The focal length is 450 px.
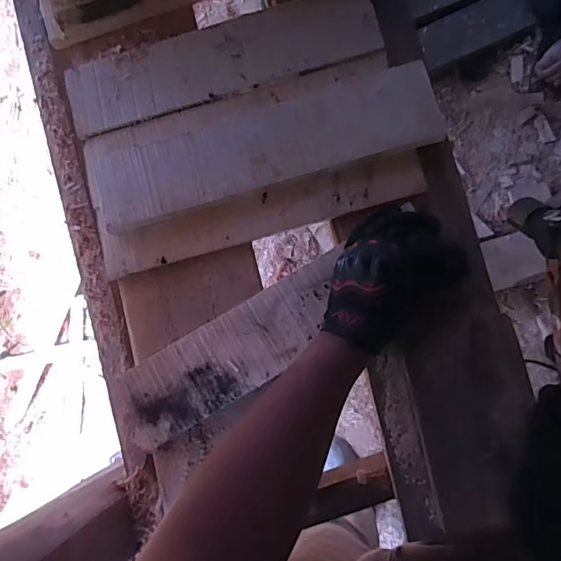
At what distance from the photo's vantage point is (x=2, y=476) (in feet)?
5.863

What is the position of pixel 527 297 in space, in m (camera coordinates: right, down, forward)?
(0.607, 0.042, 1.096)

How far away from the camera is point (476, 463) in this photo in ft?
1.454

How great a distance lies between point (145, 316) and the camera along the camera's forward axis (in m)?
0.532

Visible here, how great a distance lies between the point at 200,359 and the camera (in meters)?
0.498

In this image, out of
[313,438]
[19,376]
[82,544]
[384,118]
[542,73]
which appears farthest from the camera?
[19,376]

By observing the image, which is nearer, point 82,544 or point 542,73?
point 82,544

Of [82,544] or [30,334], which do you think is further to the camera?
[30,334]

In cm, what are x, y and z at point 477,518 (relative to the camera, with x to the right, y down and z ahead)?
(19.1, 23.1, 43.3)

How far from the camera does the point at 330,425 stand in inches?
15.63

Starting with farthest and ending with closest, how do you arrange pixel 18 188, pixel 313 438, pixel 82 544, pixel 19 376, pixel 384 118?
pixel 18 188
pixel 19 376
pixel 384 118
pixel 82 544
pixel 313 438

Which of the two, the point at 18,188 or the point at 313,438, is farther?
the point at 18,188

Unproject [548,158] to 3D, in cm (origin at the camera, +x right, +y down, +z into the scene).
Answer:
(68.8, -31.5, 114.8)

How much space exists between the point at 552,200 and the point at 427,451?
928mm

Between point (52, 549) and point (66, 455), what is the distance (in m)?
1.671

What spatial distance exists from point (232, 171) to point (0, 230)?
6.488 ft

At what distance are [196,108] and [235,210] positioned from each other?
140 millimetres

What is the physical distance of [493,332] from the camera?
1.523ft

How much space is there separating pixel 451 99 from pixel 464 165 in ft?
0.606

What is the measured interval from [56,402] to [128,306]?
1.599 m

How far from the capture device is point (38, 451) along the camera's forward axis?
1.829 metres

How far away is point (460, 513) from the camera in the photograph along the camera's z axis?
1.441ft

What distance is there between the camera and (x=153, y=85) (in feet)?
1.806
